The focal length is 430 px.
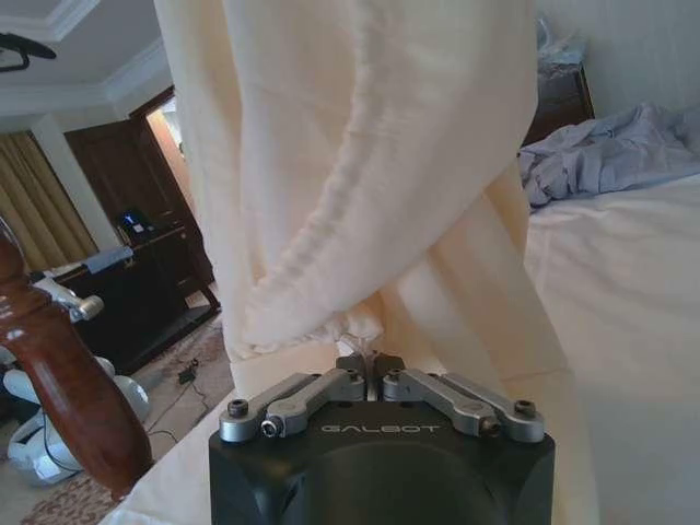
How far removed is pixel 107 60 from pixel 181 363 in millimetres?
3139

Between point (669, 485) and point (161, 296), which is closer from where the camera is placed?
point (669, 485)

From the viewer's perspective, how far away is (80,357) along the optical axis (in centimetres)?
62.7

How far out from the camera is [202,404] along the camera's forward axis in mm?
2113

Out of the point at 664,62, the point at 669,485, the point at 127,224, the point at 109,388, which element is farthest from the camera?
the point at 127,224

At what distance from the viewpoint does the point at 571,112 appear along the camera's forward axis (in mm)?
2553

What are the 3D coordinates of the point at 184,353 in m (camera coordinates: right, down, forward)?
(-1.111, 0.608, 2.951)

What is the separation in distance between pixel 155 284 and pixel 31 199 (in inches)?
79.43

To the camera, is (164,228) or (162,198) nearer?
(164,228)

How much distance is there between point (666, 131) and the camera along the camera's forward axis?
0.868m

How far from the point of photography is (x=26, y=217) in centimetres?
415.1

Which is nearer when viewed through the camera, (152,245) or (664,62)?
(664,62)

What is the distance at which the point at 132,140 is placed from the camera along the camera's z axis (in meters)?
4.734

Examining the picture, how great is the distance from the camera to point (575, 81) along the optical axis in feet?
8.129

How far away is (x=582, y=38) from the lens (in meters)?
2.515

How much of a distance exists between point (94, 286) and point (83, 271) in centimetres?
11.9

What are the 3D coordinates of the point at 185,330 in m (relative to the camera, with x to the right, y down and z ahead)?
(-1.247, 0.507, 3.336)

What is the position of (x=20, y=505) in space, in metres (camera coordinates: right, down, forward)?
(-1.443, 1.066, 1.893)

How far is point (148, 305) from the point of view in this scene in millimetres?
3248

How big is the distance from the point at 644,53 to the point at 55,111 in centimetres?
495.0

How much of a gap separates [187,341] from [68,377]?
2709 mm

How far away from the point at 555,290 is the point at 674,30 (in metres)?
3.037

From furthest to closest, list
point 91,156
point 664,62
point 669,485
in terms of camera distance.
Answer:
point 91,156, point 664,62, point 669,485
